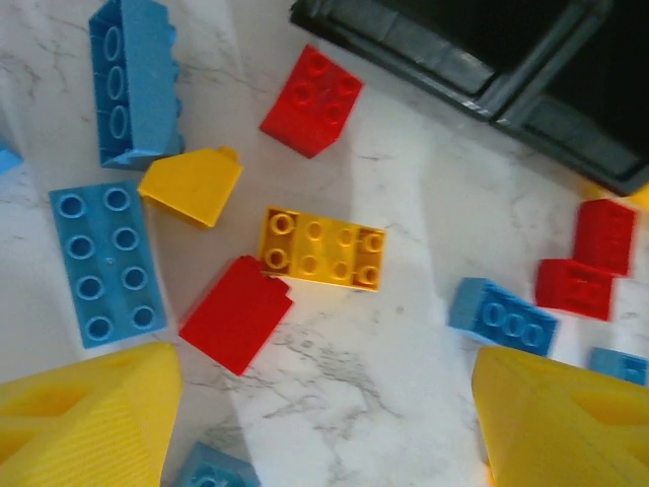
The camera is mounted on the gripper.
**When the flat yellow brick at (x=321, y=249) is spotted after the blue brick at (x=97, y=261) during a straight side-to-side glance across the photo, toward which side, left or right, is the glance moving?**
right

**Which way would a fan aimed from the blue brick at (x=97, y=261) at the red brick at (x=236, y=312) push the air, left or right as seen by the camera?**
right

